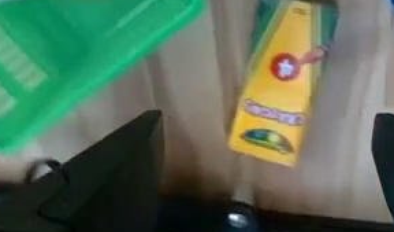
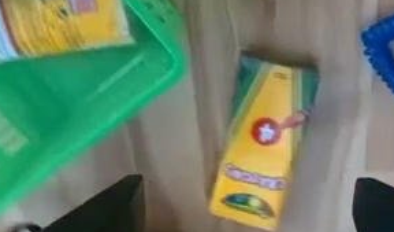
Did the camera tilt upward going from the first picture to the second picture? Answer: yes
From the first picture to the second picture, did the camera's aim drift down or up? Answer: up
